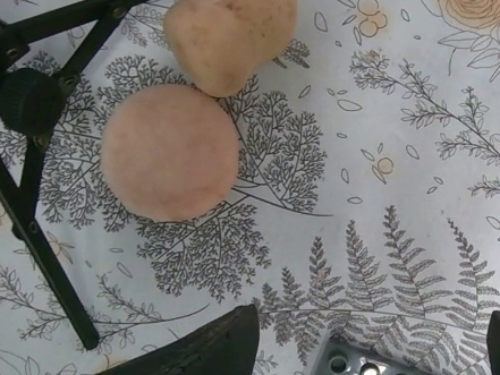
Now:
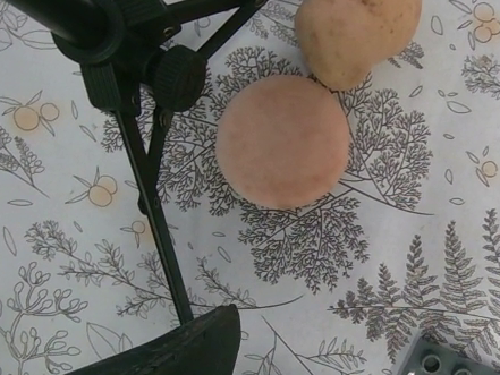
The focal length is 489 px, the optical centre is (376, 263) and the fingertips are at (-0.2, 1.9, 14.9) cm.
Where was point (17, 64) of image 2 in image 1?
out of view
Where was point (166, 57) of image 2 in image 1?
[7, 82]
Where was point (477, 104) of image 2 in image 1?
[368, 101]
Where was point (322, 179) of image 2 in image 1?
[212, 189]
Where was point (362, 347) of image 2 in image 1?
[272, 351]
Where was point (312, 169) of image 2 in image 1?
[200, 179]
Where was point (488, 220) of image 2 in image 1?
[388, 217]
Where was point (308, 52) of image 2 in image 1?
[179, 61]
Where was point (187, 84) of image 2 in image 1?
[38, 108]
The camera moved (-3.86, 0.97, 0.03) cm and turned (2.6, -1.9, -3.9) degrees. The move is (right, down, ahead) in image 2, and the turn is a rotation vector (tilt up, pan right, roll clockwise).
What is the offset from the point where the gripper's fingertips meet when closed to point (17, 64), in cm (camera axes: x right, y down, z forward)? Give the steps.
In image 1: out of view, so can't triangulate
Estimated depth ≈ 22.0 cm
Right of the camera ≈ -16.4 cm
Down from the camera ≈ -9.1 cm
Offset = (right, down, depth) − fingertips = (-16.4, -9.1, 22.0) − (-0.2, 1.9, 14.9) = (-16.2, -11.0, 7.1) cm
Between the fingers? no
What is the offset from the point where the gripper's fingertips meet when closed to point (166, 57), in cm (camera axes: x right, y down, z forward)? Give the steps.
In image 1: (7, 82)
Lens distortion: small
Without the rotation = (7, 82) rotated by (-2.6, 1.9, 3.9) degrees = (49, 88)
Shift in x = 49 − 166 = -117 px
Pixels from centre = 49 − 376 = -327 px
Depth = (focal length × move right − pixels from centre × move ahead) / shift = (489 × (-3.86) − (-327) × 0.03) / (-117) = (-1887.54 − (-9.81)) / (-117) = -1877.73 / (-117) = 16.0 cm
Right of the camera = (x − centre x) × depth / focal length = (166 − 376) × 16.0 / 489 = -6.9 cm
Down from the camera = (y − centre y) × depth / focal length = (57 − 263) × 16.0 / 489 = -6.7 cm
Offset = (right, down, depth) − fingertips = (-6.9, -6.7, 16.0) − (-0.2, 1.9, 14.9) = (-6.7, -8.6, 1.1) cm
Between the fingers? no
